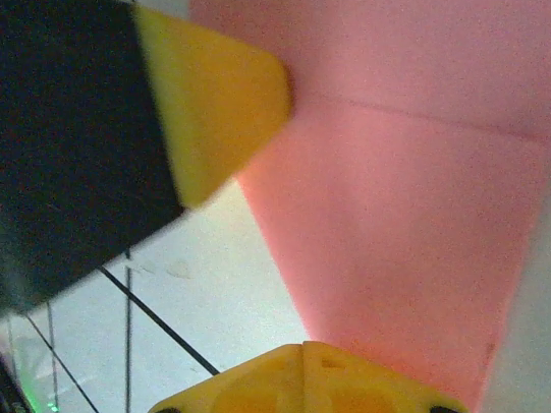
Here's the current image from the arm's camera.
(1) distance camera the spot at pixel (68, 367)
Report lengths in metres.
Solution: approximately 0.256 metres
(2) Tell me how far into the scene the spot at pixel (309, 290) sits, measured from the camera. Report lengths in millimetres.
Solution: approximately 103 millimetres
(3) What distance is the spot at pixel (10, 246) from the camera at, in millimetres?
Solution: approximately 65 millimetres
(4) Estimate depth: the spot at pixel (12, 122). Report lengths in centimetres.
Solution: approximately 6.0 centimetres
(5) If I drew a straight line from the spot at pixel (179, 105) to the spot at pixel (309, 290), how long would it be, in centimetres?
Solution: approximately 5.8 centimetres
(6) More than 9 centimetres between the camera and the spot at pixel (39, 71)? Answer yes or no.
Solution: no
